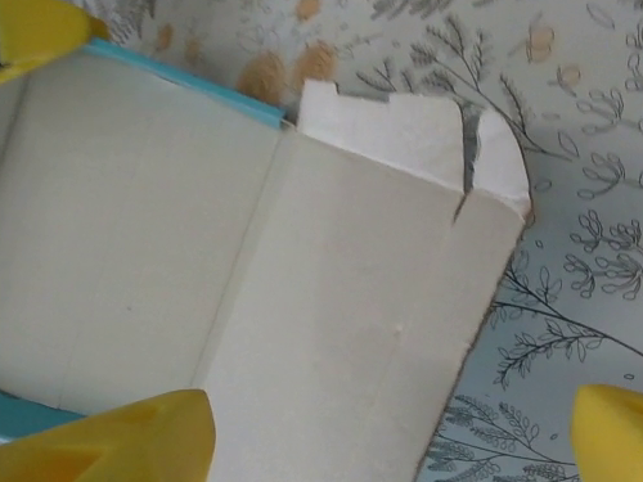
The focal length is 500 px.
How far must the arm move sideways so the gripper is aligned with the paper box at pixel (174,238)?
11.0 cm left
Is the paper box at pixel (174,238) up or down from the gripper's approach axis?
down
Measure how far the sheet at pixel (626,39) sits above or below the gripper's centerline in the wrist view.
5.5 cm up
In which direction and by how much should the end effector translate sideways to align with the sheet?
8.4 cm right
